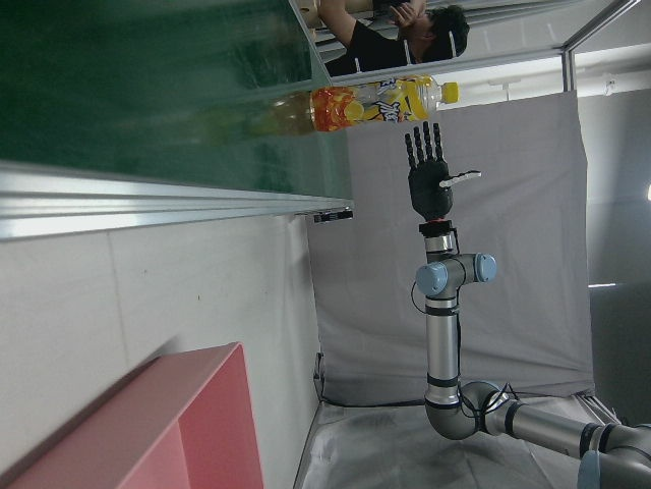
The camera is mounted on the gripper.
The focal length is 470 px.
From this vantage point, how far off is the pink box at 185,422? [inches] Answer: The pink box at 185,422 sits about 24.3 in away.
